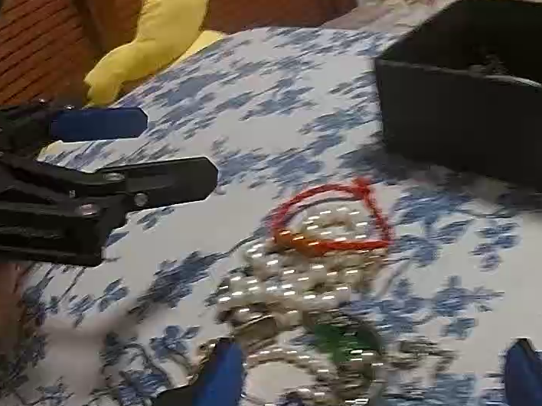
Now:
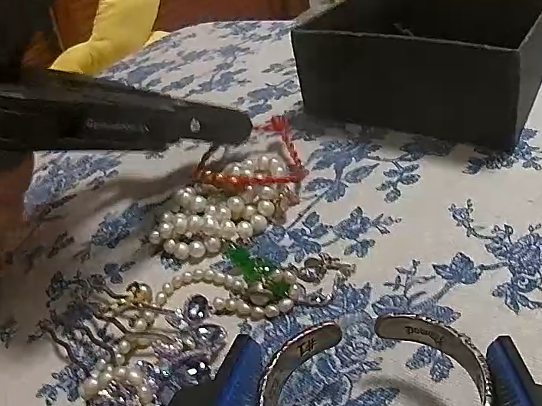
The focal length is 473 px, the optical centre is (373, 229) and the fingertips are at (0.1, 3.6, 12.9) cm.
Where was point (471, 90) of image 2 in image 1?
out of view
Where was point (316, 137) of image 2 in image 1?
[399, 181]
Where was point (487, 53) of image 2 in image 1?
out of view
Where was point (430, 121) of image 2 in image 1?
[528, 171]
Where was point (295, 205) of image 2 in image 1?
[383, 269]
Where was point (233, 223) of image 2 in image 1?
[313, 294]
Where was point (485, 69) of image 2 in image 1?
out of view
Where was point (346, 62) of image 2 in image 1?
[437, 100]
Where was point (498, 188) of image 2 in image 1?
out of view
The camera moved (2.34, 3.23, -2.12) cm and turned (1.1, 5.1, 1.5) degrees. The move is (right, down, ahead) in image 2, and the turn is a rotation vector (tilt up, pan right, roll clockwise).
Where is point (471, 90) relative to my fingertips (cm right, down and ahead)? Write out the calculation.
Same point in image 1: out of view, so can't triangulate
Depth ≈ 22.2 cm
Right of the camera ≈ 4.8 cm
Down from the camera ≈ -6.8 cm
Offset = (right, down, depth) − fingertips = (4.8, -6.8, 22.2) − (0.1, 3.6, 12.9) = (4.7, -10.4, 9.3) cm
Between the fingers? no
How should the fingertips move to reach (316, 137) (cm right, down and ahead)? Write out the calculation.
Same point in image 1: (399, 181)
Lens distortion: small
With the camera's turn undone = (399, 181) rotated by (-1.1, -5.1, -1.5) degrees = (356, 190)
Disparity in y = 190 − 137 = 53 px
Pixels from centre = 190 − 229 = -39 px
Depth = (focal length × move down − pixels from centre × move ahead) ÷ disparity = (473 × 3.23 − (-39) × (-2.12)) ÷ 53 = (1527.79 − 82.68) ÷ 53 = 1445.11 ÷ 53 = 27.3 cm
Right of the camera = (x − centre x) × depth ÷ focal length = (316 − 373) × 27.3 ÷ 473 = -3.3 cm
Down from the camera = (y − centre y) × depth ÷ focal length = (137 − 229) × 27.3 ÷ 473 = -5.3 cm
Offset = (right, down, depth) − fingertips = (-3.3, -5.3, 27.3) − (0.1, 3.6, 12.9) = (-3.4, -8.9, 14.4) cm
Between the fingers? no
